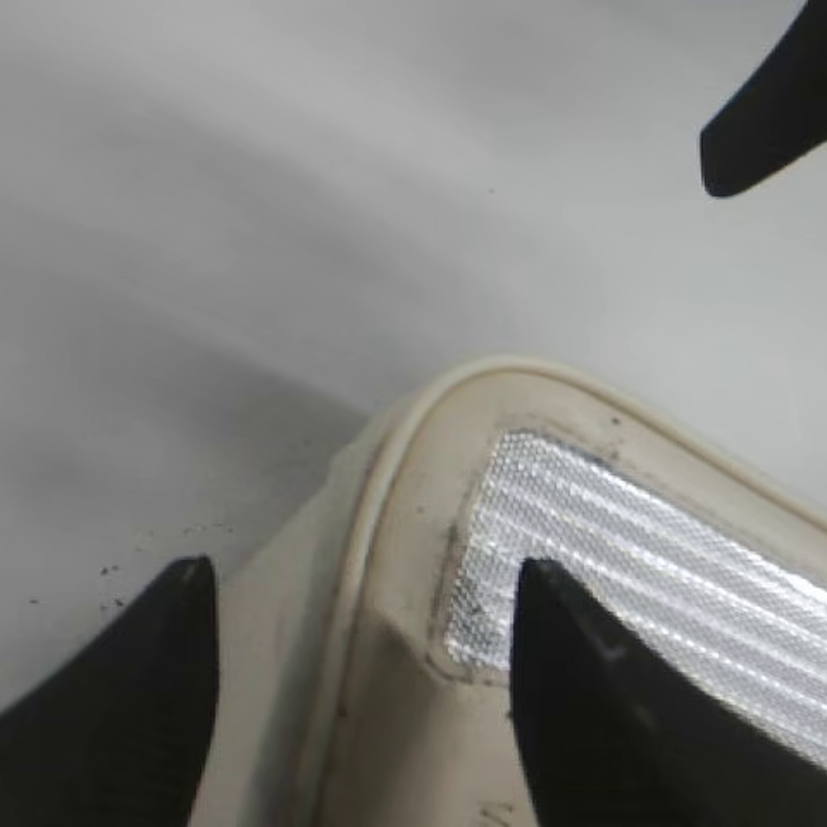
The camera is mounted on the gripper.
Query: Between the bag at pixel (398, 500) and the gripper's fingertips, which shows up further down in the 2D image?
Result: The gripper's fingertips.
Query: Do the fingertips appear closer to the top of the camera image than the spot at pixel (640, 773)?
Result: Yes.
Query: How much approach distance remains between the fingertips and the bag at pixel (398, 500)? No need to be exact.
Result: Around 3 centimetres.
